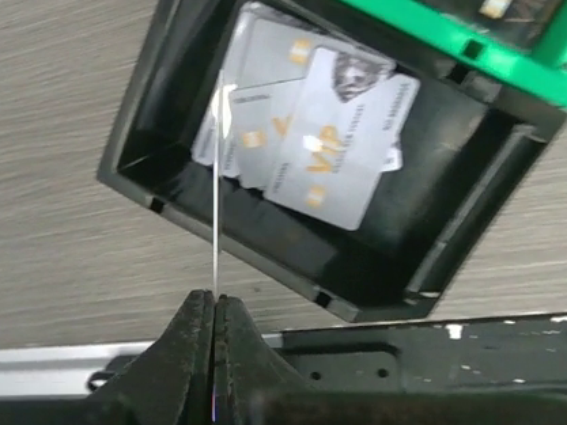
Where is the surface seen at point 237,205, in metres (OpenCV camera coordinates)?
(-0.025, -0.003, 0.308)

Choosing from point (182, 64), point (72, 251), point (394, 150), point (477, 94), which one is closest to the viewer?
point (477, 94)

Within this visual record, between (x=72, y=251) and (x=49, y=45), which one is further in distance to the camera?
(x=72, y=251)

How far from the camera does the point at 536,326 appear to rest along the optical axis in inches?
13.18

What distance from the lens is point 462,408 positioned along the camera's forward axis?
35mm

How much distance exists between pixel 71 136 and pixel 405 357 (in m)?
0.247

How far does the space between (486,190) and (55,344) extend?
1.023 feet

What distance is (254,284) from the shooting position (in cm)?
36.5

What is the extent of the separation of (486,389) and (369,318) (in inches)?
4.73

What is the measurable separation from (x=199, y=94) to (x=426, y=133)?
0.405 feet

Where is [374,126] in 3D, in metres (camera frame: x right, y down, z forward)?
(0.046, -0.043, 0.308)

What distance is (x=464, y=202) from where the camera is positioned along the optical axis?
283mm

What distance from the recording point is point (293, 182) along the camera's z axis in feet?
1.061

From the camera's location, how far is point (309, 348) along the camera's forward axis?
369 mm

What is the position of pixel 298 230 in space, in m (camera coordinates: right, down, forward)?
(0.007, 0.010, 0.316)

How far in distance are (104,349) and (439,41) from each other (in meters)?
0.303

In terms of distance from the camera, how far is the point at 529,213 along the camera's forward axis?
1.046 ft

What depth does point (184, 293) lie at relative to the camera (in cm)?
37.8

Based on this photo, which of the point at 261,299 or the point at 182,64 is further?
the point at 261,299

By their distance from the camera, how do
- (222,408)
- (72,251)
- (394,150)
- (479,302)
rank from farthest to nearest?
(72,251)
(479,302)
(394,150)
(222,408)

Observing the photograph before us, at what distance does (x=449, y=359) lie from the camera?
0.351 meters

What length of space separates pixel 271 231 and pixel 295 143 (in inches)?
2.01
